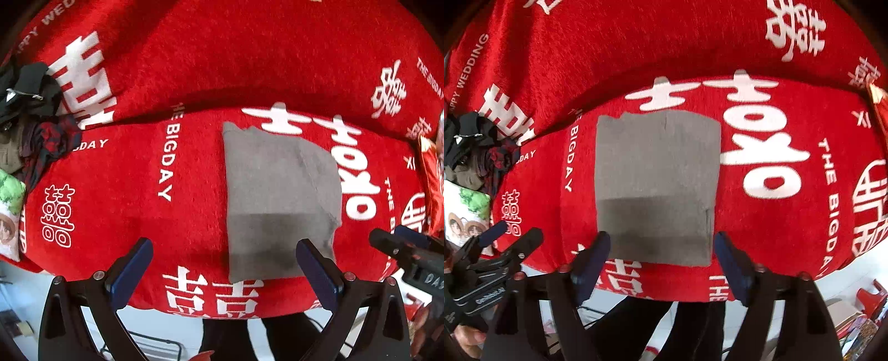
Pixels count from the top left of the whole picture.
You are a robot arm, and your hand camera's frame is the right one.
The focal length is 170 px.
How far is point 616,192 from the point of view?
32.7 centimetres

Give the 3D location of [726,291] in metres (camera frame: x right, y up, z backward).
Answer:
(0.129, -0.214, -0.281)

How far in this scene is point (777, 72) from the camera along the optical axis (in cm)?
27.5

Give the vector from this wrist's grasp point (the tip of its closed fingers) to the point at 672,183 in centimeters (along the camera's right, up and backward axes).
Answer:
(1.6, 4.2, -17.2)

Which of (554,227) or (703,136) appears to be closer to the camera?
(703,136)

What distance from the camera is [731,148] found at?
0.29 metres

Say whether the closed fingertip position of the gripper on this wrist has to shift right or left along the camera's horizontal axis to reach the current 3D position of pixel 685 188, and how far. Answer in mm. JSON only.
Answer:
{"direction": "right", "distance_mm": 38}

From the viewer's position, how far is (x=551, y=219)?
403 millimetres

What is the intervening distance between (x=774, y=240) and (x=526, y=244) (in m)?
0.36

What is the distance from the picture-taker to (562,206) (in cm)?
40.6

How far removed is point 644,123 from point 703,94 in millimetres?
147

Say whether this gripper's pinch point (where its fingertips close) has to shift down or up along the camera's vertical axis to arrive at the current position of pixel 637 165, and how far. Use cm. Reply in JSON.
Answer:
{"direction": "up", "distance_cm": 7.9}

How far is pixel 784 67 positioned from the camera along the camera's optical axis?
9.93 inches

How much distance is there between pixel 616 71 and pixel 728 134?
27.2 centimetres

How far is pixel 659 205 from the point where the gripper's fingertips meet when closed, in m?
0.17

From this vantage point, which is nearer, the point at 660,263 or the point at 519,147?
the point at 660,263

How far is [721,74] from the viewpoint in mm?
323

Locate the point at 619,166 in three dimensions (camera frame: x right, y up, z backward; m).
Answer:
(-0.088, 0.041, -0.335)

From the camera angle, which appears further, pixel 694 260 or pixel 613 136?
pixel 613 136

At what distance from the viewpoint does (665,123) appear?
1.077 feet

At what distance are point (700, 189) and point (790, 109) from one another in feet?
0.94

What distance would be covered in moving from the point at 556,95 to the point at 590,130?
14.1 centimetres

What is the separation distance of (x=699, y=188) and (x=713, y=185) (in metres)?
0.02

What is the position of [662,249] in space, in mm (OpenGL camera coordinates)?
(-2, -111, -286)

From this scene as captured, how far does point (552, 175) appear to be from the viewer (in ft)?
1.40
